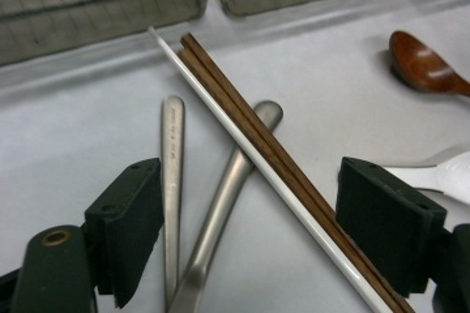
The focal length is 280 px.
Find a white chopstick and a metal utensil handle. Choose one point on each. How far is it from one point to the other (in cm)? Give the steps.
White chopstick: at (371, 296), depth ≈ 15.6 cm
Metal utensil handle: at (174, 104), depth ≈ 16.3 cm
Gap in the image plane ≈ 15.4 cm
Depth gap = 16.3 − 15.6 = 0.7 cm
Straight-line distance = √(gap in the image plane² + depth gap²) = √(15.4² + 0.7²) = 15.4 cm
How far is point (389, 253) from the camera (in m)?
0.077
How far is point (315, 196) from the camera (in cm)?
16.0
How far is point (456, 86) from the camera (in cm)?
21.4
